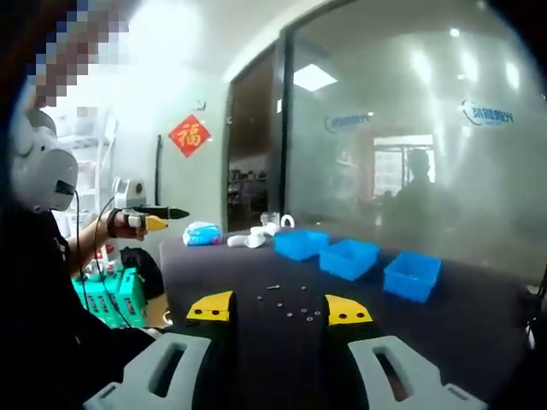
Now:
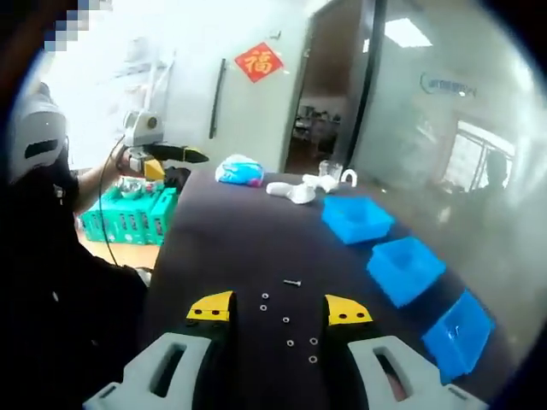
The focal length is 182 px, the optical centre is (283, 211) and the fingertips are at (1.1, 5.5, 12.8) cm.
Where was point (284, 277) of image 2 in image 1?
[267, 286]
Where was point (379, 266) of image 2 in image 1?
[328, 261]
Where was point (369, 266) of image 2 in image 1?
[322, 265]
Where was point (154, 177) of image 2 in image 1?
[156, 228]
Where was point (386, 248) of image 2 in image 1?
[329, 250]
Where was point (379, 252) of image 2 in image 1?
[324, 252]
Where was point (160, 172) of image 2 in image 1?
[162, 223]
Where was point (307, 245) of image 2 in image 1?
[272, 268]
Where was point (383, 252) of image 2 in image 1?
[327, 252]
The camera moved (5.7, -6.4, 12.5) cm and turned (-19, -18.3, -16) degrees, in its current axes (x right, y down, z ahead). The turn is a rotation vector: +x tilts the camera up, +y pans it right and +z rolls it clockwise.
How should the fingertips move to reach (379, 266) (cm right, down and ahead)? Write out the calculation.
Same point in image 1: (328, 261)
Lens distortion: too large to triangulate
Depth: about 27.5 cm
Right of the camera: about 16.8 cm
Down from the camera: about 9.8 cm
From the fingertips = (right, down, depth) - fingertips = (16.8, 9.8, 27.5) - (1.1, 5.5, 12.8) = (15.7, 4.3, 14.7) cm
Between the fingers? no
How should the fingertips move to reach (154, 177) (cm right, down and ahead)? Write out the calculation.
Same point in image 1: (156, 228)
Lens distortion: noticeable, but triangulation still works here
Without the rotation = (156, 228) rotated by (19, 18.3, 16) degrees = (233, 144)
Disparity in x = 233 - 154 = 79 px
Pixels from centre = 233 - 283 = -50 px
Depth = (focal length * move right - pixels from centre * move ahead) / disparity = (182 * 5.7 - (-50) * 12.5) / 79 = (1037.4 - (-625)) / 79 = 1662.4 / 79 = 21.0 cm
Right of the camera: about -18.7 cm
Down from the camera: about -4.9 cm
From the fingertips = (right, down, depth) - fingertips = (-18.7, -4.9, 21.0) - (1.1, 5.5, 12.8) = (-19.8, -10.4, 8.2) cm
Between the fingers? no
